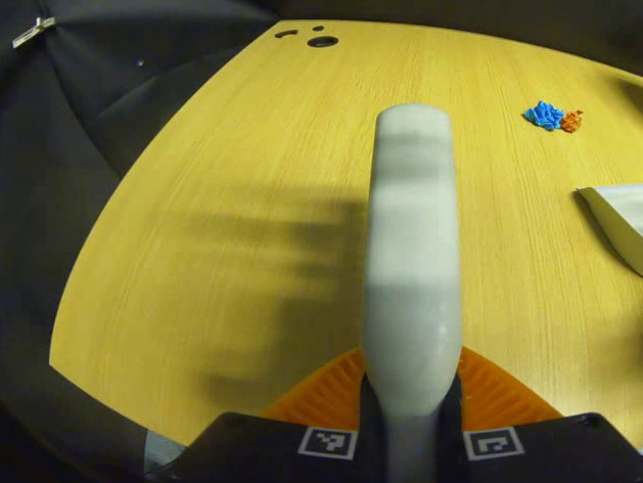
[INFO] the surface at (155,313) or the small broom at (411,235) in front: the small broom at (411,235)
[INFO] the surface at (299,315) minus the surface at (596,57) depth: -13.3 centimeters
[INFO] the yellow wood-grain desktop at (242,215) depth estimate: 29.3 centimeters
